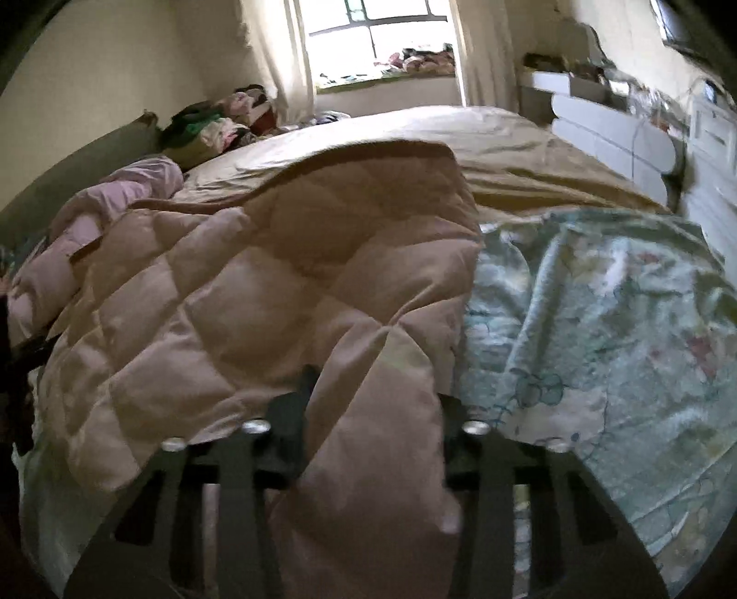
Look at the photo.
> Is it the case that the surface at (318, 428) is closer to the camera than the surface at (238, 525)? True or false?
False
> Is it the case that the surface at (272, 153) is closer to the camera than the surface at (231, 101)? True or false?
True
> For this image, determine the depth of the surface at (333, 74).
205 cm
